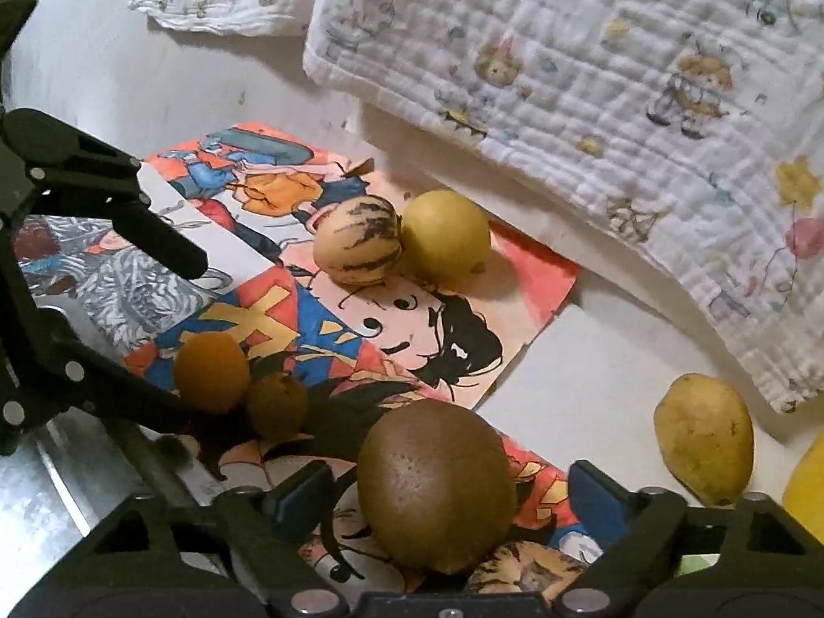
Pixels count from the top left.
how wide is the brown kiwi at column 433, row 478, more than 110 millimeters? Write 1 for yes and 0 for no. 0
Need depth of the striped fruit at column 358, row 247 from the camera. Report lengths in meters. about 0.243 meters
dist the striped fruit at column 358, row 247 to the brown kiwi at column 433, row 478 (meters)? about 0.146 meters
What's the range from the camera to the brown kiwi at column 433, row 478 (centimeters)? about 14.4 centimeters
